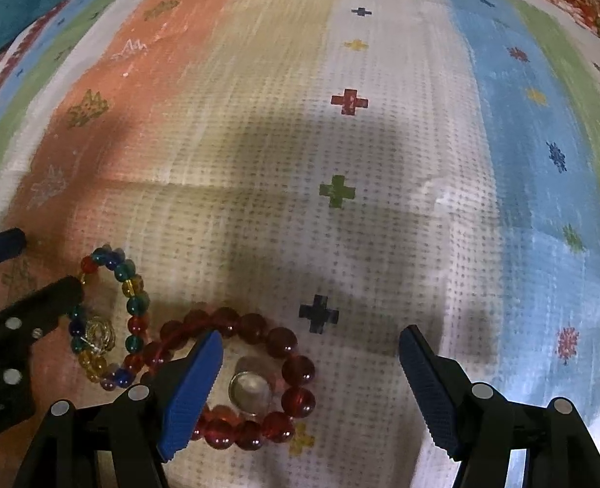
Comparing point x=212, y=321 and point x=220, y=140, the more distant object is point x=220, y=140.
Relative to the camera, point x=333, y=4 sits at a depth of 19 centimetres.
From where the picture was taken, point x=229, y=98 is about 16 centimetres away.
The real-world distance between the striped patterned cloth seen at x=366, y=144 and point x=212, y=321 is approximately 11 centimetres.
